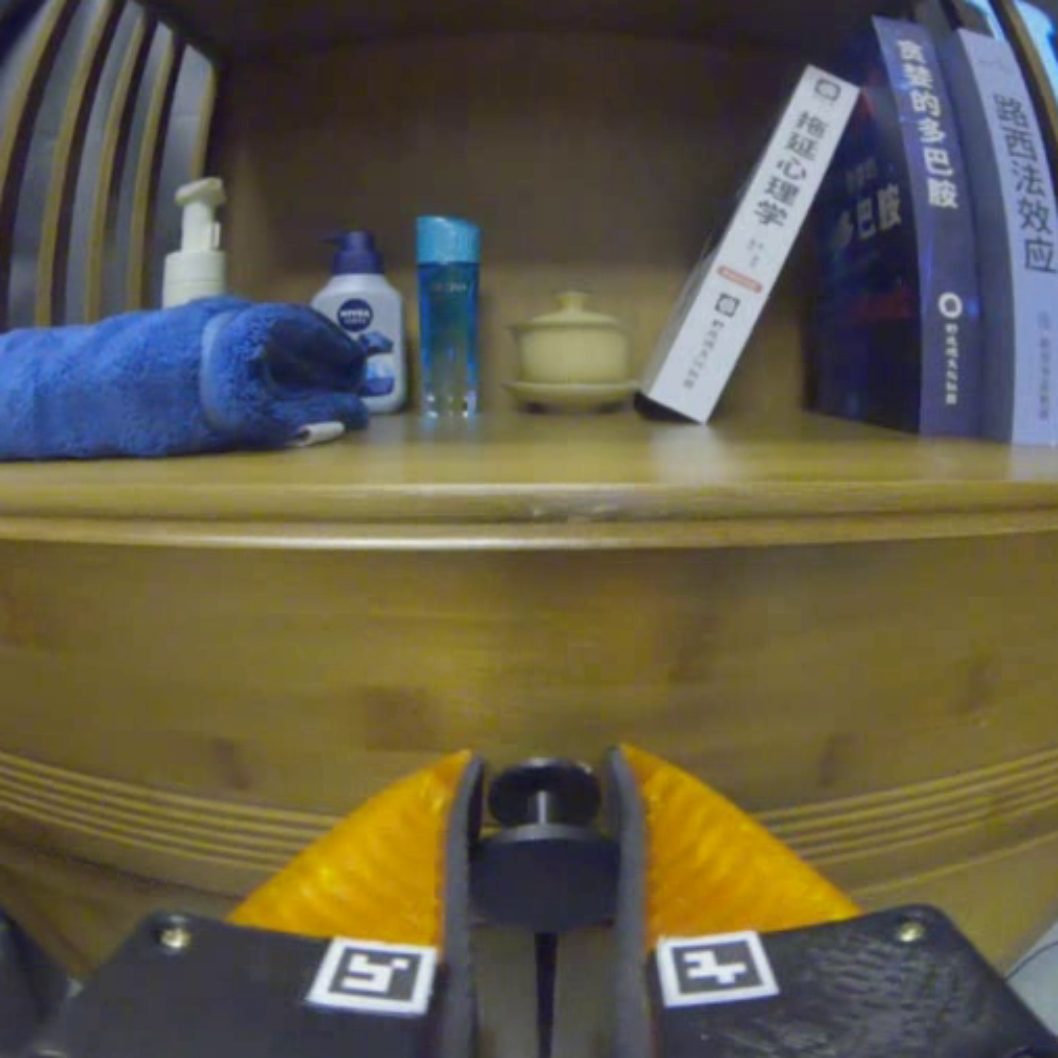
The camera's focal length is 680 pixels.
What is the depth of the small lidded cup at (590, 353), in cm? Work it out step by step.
Real size ≈ 6.9 cm
Opposite edges: (516, 353), (631, 353)
Size in pixels = 631 - 516 = 115 px
Distance from the camera = focal length * real size / size in pixels = 680 * 6.9 / 115 = 40.8 cm
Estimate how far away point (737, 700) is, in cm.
15.9
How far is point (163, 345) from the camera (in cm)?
20.2
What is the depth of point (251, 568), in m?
0.15
